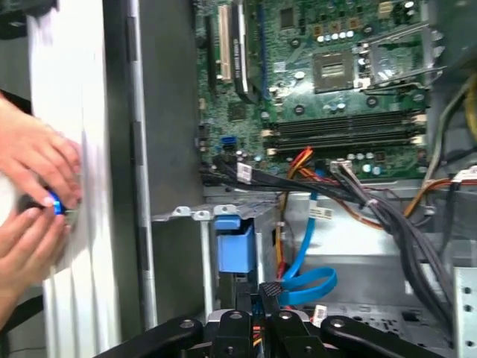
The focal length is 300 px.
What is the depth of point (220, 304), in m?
0.215
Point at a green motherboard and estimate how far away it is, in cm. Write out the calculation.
Location: (303, 91)
Edges: (199, 89), (424, 89)
Size in the image = 424 - 199 = 225 px
True size ≈ 24.3 cm
Distance = focal length · true size / size in the image = 300 · 24.3 / 225 = 32.4 cm
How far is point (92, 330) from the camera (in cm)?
44.1
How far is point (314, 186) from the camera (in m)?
0.263
